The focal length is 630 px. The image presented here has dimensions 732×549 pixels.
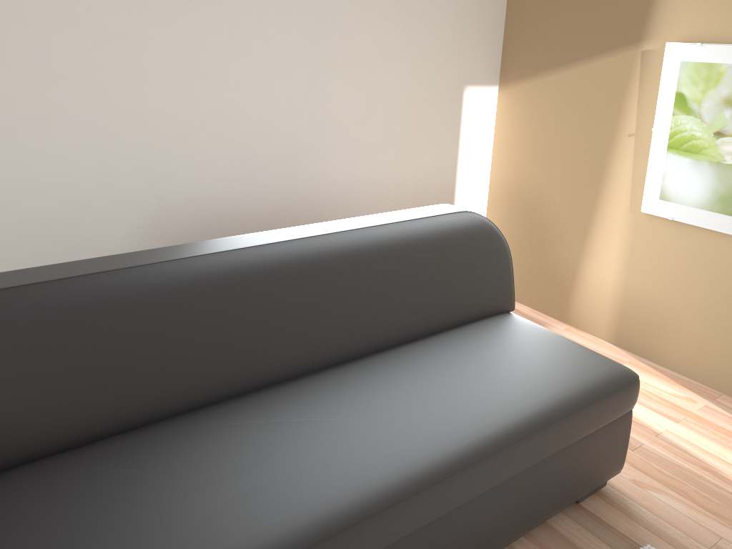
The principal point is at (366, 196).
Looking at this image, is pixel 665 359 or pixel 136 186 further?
pixel 665 359

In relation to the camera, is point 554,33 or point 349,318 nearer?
point 349,318

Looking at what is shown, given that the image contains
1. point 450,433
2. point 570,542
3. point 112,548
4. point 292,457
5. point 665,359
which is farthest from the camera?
point 665,359

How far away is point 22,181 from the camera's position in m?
2.34

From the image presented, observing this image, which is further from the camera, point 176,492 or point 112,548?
point 176,492

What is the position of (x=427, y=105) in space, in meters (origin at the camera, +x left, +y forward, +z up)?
(-0.34, 3.47, 0.50)

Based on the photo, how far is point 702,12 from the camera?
9.19 feet

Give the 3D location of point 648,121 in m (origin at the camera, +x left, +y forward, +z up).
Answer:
(-1.37, 3.05, 0.36)

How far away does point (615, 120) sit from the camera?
319 centimetres

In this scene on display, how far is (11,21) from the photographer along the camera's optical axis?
2.21 m

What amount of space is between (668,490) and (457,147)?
204cm

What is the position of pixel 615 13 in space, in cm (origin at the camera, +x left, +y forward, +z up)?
(-124, 313, 91)

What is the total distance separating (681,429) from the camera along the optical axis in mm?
2612

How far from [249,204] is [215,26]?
813 millimetres

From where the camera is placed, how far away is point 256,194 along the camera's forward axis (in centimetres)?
295

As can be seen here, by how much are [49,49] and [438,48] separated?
194 centimetres

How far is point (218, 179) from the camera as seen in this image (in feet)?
9.23

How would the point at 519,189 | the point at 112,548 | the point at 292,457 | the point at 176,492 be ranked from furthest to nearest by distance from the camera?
the point at 519,189
the point at 292,457
the point at 176,492
the point at 112,548

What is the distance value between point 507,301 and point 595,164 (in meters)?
1.17

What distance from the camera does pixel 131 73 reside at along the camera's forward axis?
2489mm

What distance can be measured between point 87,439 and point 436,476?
2.88 ft

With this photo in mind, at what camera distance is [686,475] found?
2.32 m

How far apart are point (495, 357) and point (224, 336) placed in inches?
36.1
